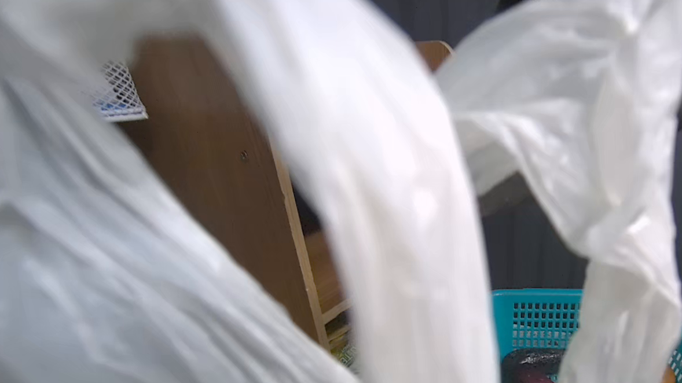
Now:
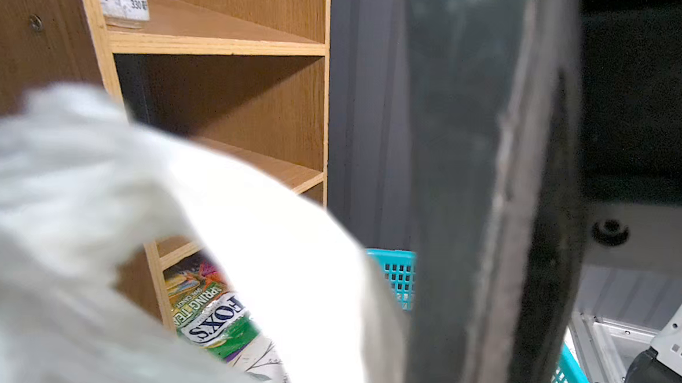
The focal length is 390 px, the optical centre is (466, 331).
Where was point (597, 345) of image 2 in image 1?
out of view
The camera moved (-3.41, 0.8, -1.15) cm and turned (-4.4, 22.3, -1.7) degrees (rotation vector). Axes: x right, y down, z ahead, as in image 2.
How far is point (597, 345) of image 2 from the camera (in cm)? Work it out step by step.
In image 1: out of view, so can't triangulate
Depth ≈ 71.7 cm
